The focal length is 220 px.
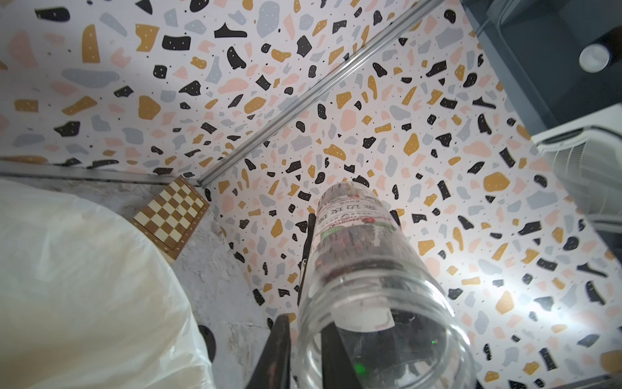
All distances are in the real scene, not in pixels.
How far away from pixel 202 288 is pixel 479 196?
0.792 metres

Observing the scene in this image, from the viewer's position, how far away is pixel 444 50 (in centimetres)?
61.7

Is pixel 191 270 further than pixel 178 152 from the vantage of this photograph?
No

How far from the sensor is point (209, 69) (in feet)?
1.425

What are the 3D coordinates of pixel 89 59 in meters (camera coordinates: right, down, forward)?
(-0.311, -0.193, 0.313)

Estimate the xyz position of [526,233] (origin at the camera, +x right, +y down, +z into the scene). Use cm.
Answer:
(60.3, 7.9, 59.9)

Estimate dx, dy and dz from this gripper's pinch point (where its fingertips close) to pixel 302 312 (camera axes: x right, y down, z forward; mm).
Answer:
(-2, -3, 5)

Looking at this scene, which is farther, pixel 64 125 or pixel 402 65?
pixel 402 65

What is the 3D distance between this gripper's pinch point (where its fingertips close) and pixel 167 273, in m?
0.130

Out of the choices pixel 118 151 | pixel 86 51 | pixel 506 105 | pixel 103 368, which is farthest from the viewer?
pixel 506 105

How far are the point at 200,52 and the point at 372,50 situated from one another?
0.485 meters

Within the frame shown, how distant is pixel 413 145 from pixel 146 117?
0.678 meters

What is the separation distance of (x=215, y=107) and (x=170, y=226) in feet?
0.957

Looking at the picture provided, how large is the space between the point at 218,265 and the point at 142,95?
0.433 m

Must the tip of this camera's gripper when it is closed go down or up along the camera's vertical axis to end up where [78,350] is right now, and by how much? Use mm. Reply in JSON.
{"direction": "down", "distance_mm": 60}

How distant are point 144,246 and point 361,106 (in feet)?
2.163

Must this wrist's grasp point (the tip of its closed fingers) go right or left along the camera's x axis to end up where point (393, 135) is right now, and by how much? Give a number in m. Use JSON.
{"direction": "right", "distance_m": 0.259}

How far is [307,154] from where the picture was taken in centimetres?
71.4

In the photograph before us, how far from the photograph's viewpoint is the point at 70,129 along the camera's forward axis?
38.5 cm

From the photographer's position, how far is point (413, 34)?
0.630 metres

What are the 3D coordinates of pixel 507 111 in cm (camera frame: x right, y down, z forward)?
(54.8, -23.4, 59.8)

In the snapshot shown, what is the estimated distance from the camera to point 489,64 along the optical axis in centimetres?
59.9

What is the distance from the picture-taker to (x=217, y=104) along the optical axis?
52.8 cm

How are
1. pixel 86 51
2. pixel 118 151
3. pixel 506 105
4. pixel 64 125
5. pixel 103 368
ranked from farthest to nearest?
pixel 506 105 > pixel 118 151 > pixel 64 125 > pixel 86 51 > pixel 103 368

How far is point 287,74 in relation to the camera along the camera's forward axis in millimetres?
567

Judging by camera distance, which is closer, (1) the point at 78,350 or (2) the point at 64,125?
(1) the point at 78,350

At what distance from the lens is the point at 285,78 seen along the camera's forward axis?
1.896ft
